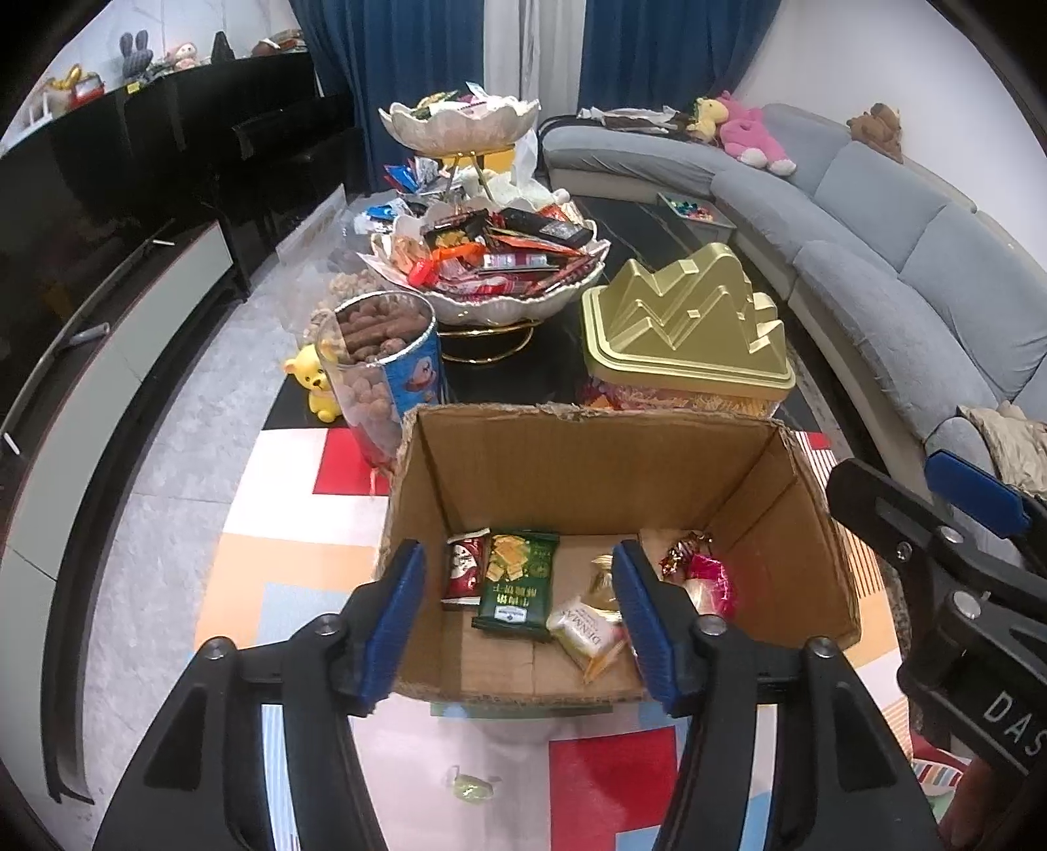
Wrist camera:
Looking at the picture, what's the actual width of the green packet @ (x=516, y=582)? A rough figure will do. 5 centimeters
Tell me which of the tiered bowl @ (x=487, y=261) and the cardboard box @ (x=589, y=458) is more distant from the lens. The tiered bowl
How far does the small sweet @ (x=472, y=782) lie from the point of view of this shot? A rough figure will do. 21 centimeters
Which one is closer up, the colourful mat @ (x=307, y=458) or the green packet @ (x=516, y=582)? The green packet
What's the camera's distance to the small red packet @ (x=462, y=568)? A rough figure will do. 29 centimeters
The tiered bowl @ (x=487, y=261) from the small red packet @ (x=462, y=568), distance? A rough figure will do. 30 centimeters
